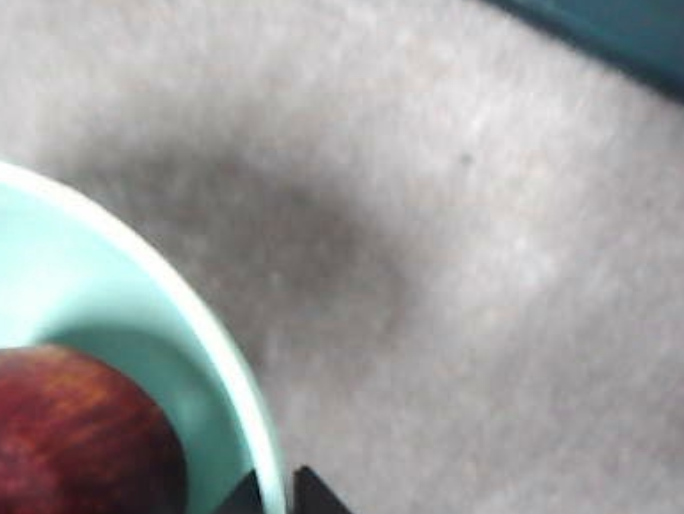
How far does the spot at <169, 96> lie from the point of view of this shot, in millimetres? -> I'd estimate 173 millimetres.
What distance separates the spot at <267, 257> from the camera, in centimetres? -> 16.7 centimetres or so.
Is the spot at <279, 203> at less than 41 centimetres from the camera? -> Yep
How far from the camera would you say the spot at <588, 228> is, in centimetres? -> 15.8 centimetres.
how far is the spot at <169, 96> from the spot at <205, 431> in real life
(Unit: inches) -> Close to 2.8 inches.
